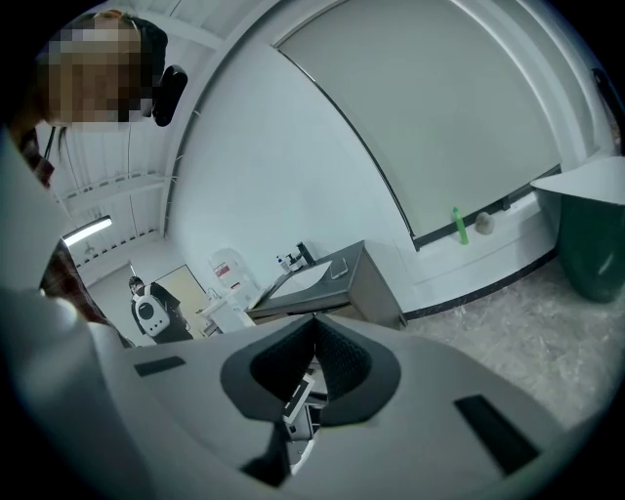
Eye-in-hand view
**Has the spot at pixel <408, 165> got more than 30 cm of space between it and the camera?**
Yes

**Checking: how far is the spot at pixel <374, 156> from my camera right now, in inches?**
32.0 in

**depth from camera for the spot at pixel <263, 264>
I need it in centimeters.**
140.4 cm

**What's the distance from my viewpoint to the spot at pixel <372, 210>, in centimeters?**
80.8 cm

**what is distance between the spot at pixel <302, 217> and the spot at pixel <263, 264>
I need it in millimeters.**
690 mm

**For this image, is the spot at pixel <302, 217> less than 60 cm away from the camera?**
No

